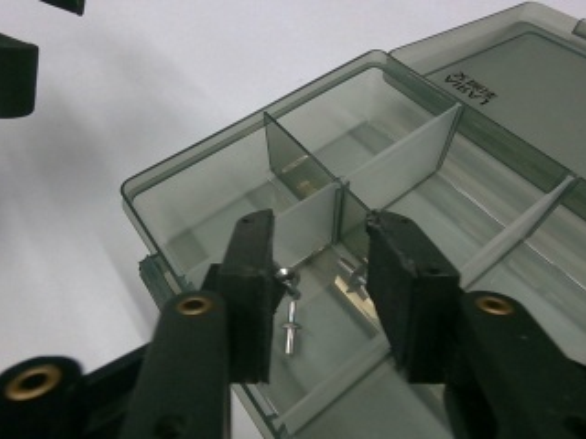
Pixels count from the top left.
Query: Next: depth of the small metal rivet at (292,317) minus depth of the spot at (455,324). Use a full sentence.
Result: Depth-wise, the small metal rivet at (292,317) exceeds the spot at (455,324) by 8.5 centimetres.
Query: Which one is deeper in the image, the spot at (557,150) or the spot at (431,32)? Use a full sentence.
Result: Between the spot at (431,32) and the spot at (557,150), the object deeper in the scene is the spot at (431,32).
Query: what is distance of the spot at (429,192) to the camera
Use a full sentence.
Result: Looking through the camera, the spot at (429,192) is about 18.6 centimetres away.
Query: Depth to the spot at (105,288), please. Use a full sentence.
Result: From the lens, the spot at (105,288) is about 16.8 centimetres away.
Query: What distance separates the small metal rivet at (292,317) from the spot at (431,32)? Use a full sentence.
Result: The spot at (431,32) lies at a distance from the small metal rivet at (292,317) of about 20.8 centimetres.
